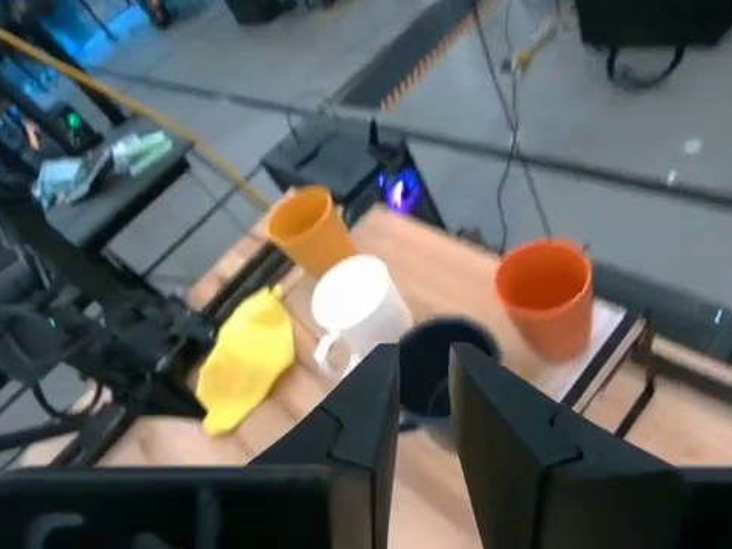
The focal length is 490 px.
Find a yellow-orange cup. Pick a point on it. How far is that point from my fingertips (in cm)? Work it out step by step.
Where the fingertips would meet: pixel (428, 361), depth ≈ 10.9 cm
Yellow-orange cup: pixel (307, 212), depth ≈ 61.2 cm
Ahead = object depth - fingertip depth = 61.2 - 10.9 = 50.3 cm
Right of the fingertips ≈ -10.2 cm
Down from the fingertips ≈ -9.9 cm
Distance = √(ahead² + right² + down²) = √(50.3² + (-10.2)² + (-9.9)²) = 52.3 cm
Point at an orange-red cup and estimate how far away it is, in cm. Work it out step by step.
Location: (545, 290)
Edge pixels: (544, 240), (544, 357)
Apparent span = 357 - 240 = 117 px
Physical span ≈ 10.4 cm
Distance = focal length · physical span / apparent span = 490 · 10.4 / 117 = 43.6 cm
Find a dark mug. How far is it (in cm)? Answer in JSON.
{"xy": [429, 337], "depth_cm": 44.7}
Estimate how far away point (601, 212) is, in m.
1.81
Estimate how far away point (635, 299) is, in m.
1.05
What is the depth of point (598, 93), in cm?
222.7
